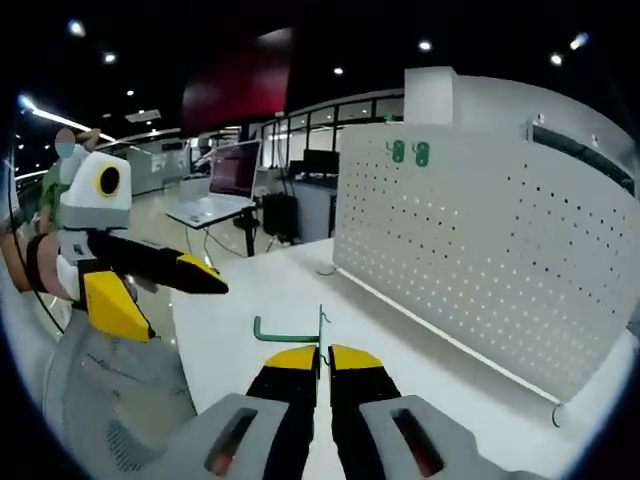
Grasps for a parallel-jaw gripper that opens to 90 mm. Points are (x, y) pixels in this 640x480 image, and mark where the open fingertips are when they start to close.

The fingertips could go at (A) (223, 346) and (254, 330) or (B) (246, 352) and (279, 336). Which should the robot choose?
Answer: B

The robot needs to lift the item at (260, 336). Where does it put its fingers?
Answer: [[258, 352], [292, 334]]

